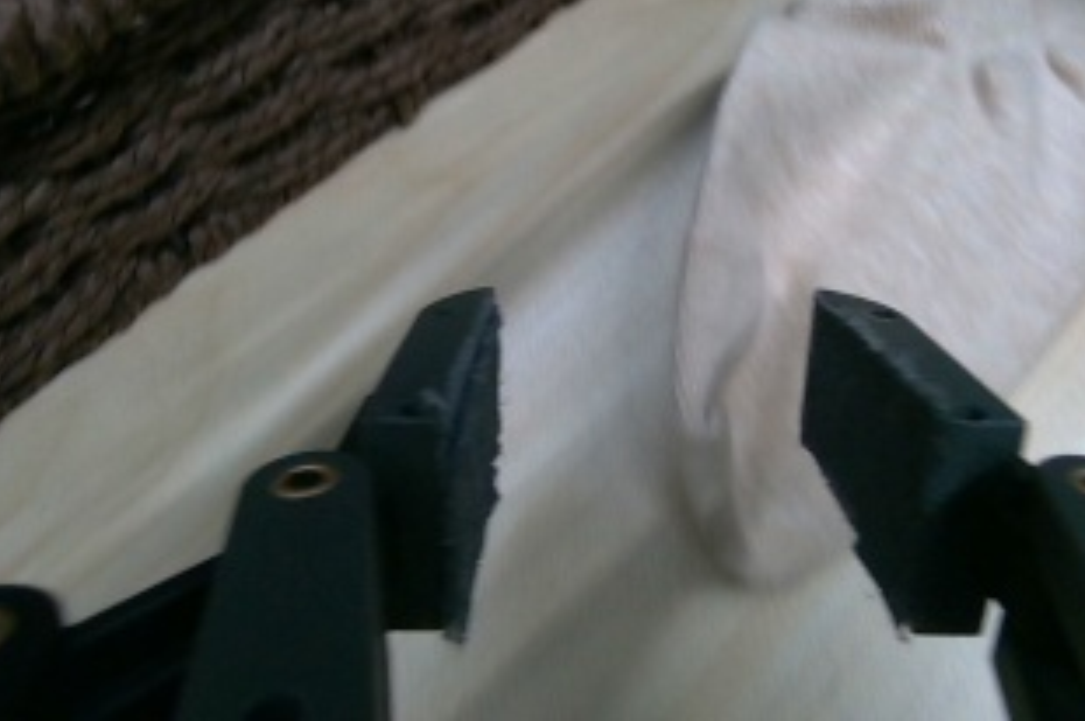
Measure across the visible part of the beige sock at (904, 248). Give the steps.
Actual span ≈ 7.6 cm
Edge pixels: (715, 126), (1044, 338)
Span in the image = √((1044 − 715)² + (338 − 126)²) = 391 px
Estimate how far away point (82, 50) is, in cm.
9.8
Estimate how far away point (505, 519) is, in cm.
12.7
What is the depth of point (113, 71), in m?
0.112
